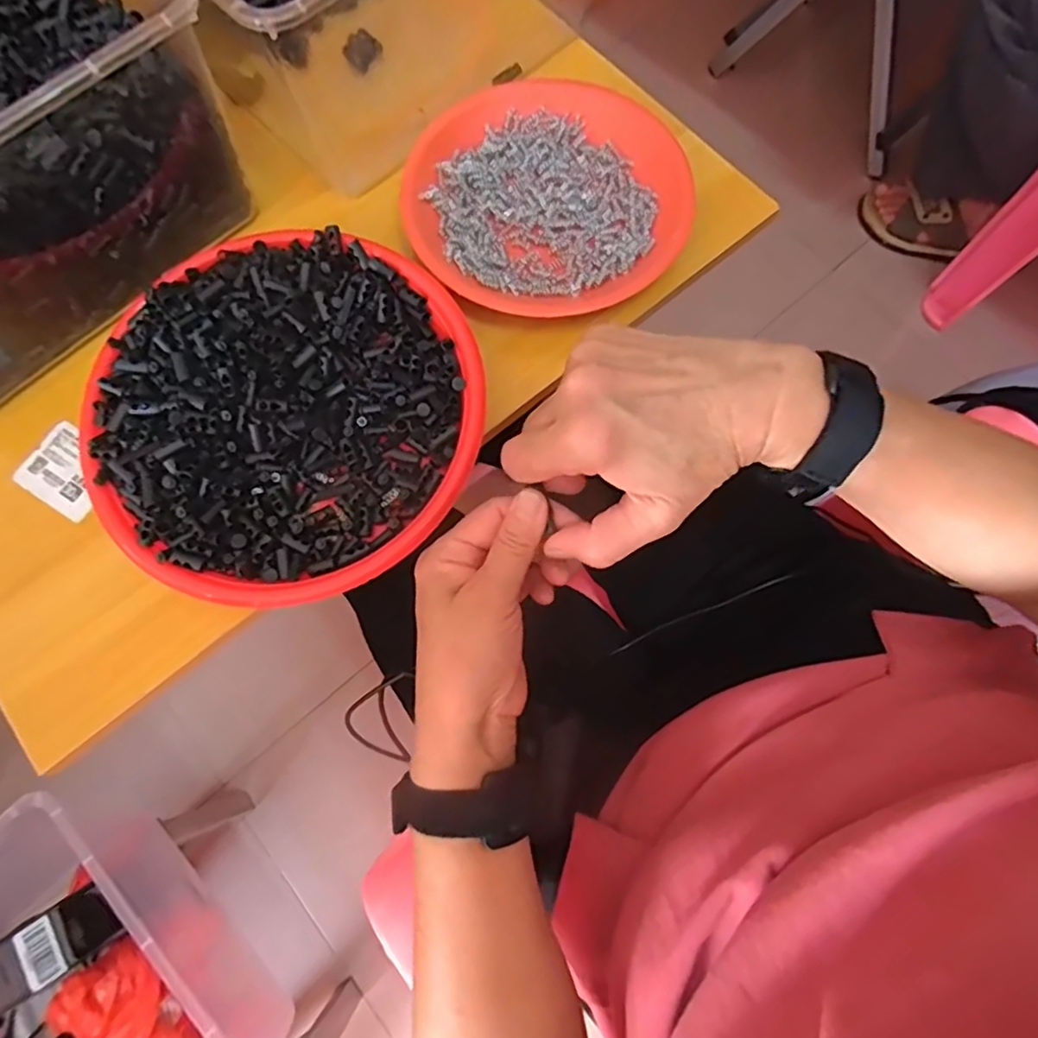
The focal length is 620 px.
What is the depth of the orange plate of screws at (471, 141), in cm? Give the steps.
Opposite edges: (400, 197), (694, 197)
Real size ~ 20.5 cm
Apparent size = 694 - 400 = 294 px
Distance = focal length * real size / apparent size = 620 * 20.5 / 294 = 43.2 cm
